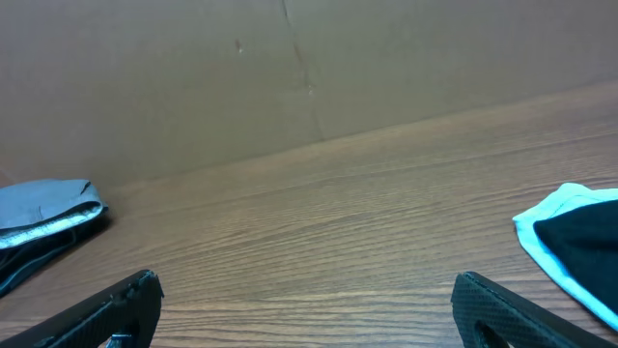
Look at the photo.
please estimate depth for the black fabric at (577,233)
Report lengths in inches.
Answer: 10.6 inches
Determine whether the black fabric at (577,233) is positioned to the right of the gripper in the frame.
Answer: yes
